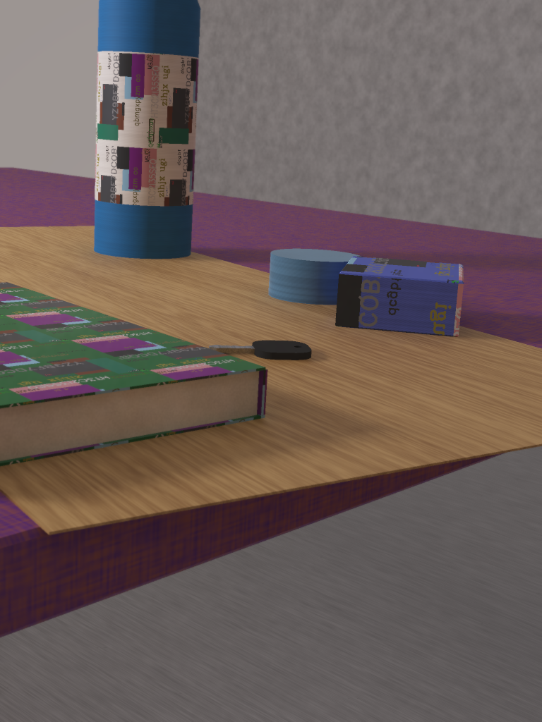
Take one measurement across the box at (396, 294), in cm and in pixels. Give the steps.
Real span ~ 6.7 cm
Edge pixels: (338, 290), (462, 300)
Span in the image = sqrt((462 - 338)**2 + (300 - 290)**2) = 124 px
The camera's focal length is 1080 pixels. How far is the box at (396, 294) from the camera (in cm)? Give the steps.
Depth = focal length * real span / span in the image = 1080 * 6.7 / 124 = 58.4 cm
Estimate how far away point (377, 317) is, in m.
0.591
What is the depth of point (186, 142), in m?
0.812
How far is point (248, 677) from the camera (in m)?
1.641
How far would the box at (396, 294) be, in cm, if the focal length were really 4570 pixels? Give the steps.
Depth = focal length * real span / span in the image = 4570 * 6.7 / 124 = 246.9 cm
